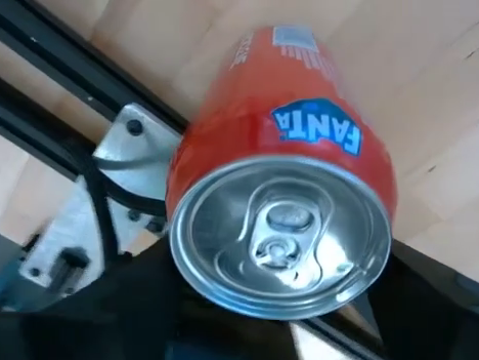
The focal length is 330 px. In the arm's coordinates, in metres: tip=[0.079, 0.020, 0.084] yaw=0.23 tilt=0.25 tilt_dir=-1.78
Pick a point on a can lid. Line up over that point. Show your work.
Can lid: pixel (281, 236)
Spot straight below the gripper: (269, 126)
Error right in the image ≈ 0.003 m
Error up in the image ≈ 0.028 m (as if seen from straight overhead; perspective puts the point's pixel below the landing spot)
Image right, in the arm's axes = (cos(yaw), sin(yaw)) = (cos(0.23), sin(0.23)) = (0.974, 0.228)
Image up, in the arm's axes = (-sin(yaw), cos(yaw)) = (-0.228, 0.974)
Move = error right × image right + error up × image up = 0.003 × (0.974, 0.228) + 0.028 × (-0.228, 0.974) = (-0.003, 0.028) m
Goal = tip + move = (0.079, 0.020) + (-0.003, 0.028) = (0.076, 0.048) m
Length of the move = √((-0.003)² + 0.028²) = 0.028 m
Lined up before moving (within 0.02 m)? 0.028 ≥ 0.02, so no
